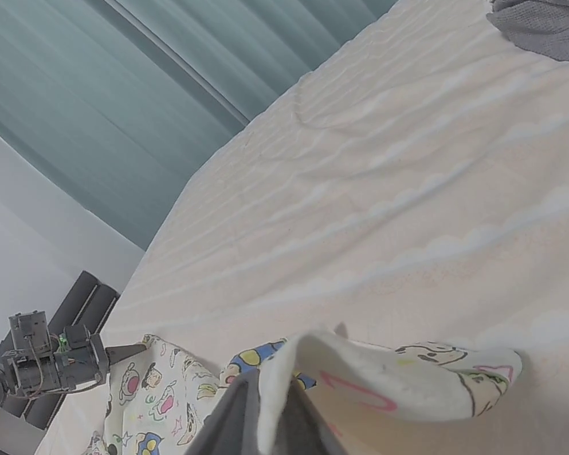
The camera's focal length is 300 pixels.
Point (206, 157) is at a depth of 164.5 centimeters.
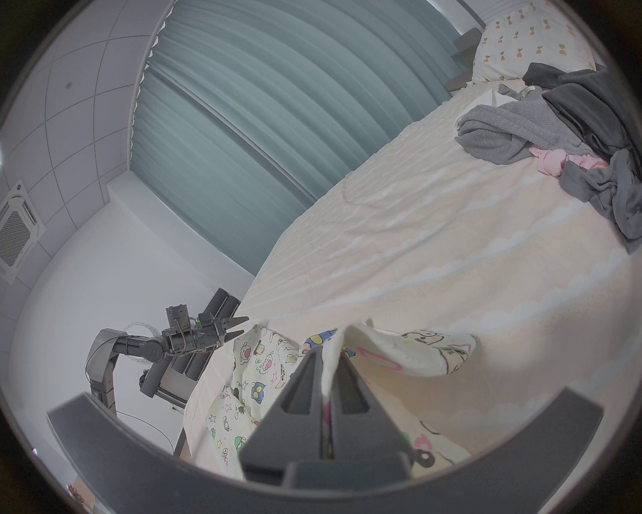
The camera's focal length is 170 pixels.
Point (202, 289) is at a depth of 210.8 centimeters.
